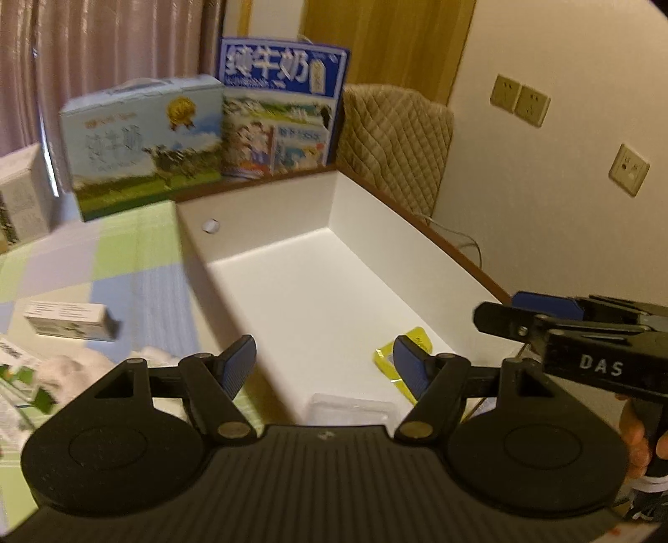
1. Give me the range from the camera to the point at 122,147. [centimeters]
38.6 cm
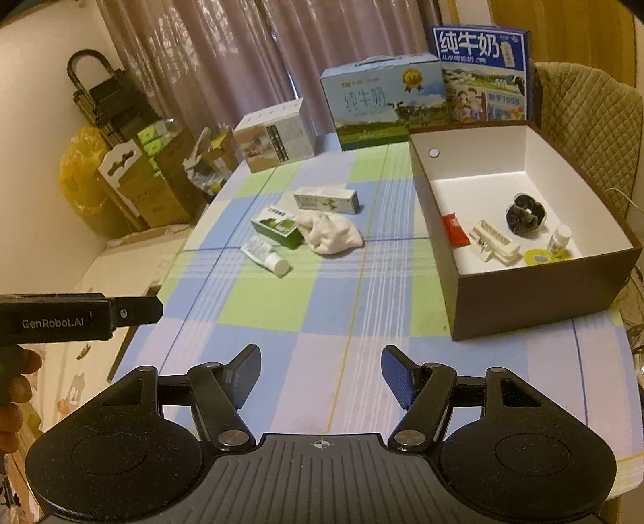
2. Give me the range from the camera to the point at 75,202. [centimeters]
119.1 cm
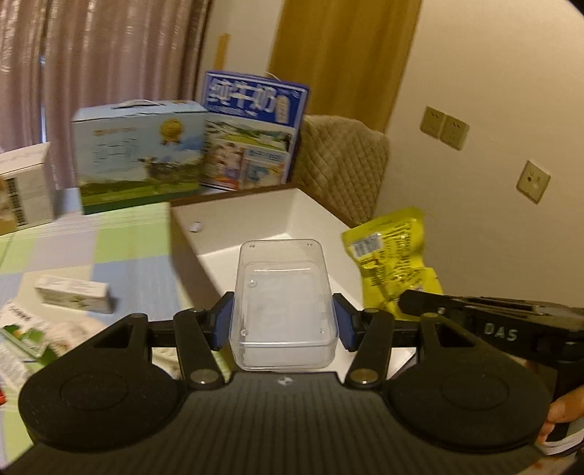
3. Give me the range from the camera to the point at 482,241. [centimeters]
66.1 cm
